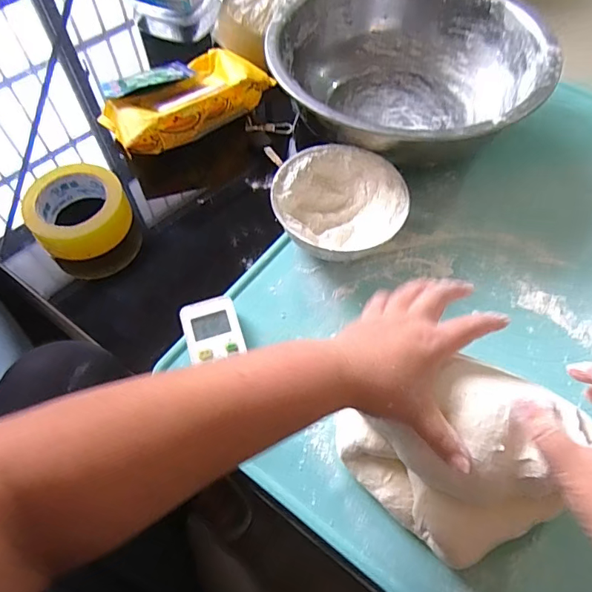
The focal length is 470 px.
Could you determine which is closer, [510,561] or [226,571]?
[510,561]

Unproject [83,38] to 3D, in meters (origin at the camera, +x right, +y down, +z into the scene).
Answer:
(-1.026, -1.244, 2.263)

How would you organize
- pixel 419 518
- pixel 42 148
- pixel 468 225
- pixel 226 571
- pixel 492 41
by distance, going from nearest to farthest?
1. pixel 419 518
2. pixel 468 225
3. pixel 492 41
4. pixel 226 571
5. pixel 42 148

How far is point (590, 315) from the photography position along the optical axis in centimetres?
49.6

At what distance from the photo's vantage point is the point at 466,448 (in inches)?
12.51

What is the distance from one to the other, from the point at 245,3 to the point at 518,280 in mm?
545

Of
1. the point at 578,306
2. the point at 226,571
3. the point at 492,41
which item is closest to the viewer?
the point at 578,306

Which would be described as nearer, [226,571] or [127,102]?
[127,102]

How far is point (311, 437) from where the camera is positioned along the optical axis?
43.3cm

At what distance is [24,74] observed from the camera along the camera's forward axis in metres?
2.185

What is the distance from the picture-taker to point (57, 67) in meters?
2.221

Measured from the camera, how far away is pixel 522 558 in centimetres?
38.4

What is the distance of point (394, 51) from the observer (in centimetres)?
71.2

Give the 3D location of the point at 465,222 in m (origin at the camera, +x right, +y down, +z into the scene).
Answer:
(0.203, -0.087, 0.561)

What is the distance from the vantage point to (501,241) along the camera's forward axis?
54.5 centimetres

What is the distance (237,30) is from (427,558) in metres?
0.687

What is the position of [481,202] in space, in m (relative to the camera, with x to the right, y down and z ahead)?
(0.229, -0.115, 0.578)

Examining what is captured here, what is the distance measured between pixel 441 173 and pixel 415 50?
239mm

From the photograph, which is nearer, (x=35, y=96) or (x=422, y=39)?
(x=422, y=39)

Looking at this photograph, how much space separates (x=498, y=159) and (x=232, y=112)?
1.170 feet

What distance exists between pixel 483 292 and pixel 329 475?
257 mm

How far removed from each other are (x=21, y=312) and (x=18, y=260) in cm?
189.6

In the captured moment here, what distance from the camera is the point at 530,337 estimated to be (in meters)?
0.486
